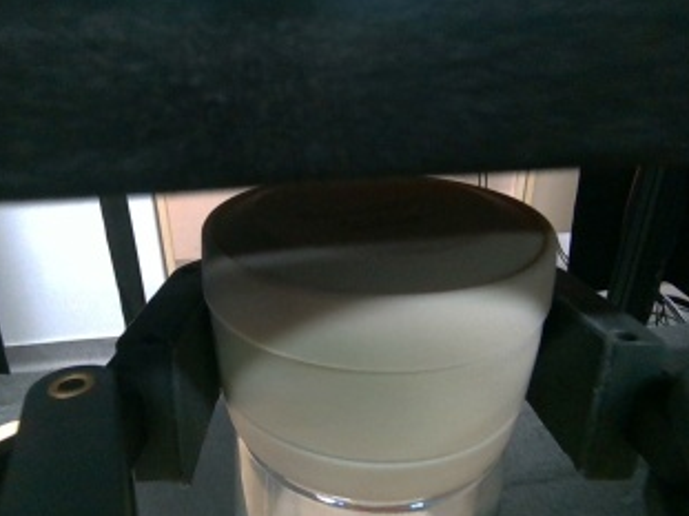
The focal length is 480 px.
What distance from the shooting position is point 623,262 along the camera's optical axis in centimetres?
136.0

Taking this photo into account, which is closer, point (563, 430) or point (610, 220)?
point (563, 430)

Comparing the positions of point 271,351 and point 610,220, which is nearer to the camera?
point 271,351

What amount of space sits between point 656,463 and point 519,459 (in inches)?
6.46

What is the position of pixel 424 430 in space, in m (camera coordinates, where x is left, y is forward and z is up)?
(-0.011, 0.066, -0.023)

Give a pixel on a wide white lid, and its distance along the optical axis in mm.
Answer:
[375,359], 60 mm

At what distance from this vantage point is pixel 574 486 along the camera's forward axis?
0.677 feet

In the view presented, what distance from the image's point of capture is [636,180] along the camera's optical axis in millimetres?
1305

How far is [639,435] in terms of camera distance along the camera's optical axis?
7.4 centimetres

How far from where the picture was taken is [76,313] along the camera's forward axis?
53.87 inches

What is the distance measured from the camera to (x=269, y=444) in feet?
0.234

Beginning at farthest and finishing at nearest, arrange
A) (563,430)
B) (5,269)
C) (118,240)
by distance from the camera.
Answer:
(5,269)
(118,240)
(563,430)

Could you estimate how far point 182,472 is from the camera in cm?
7.3

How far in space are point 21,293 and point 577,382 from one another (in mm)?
1556

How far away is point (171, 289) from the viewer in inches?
3.31

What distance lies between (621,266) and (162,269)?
1.298 m

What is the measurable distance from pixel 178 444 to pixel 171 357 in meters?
0.014

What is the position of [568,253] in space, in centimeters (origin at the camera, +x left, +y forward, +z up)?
(-66.4, 147.9, 1.3)
